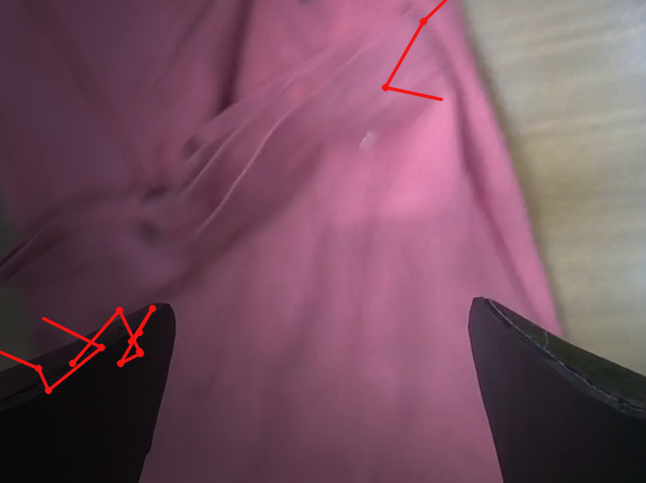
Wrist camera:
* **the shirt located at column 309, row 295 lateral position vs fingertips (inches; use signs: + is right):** -0.3
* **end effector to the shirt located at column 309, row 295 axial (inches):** 2.1
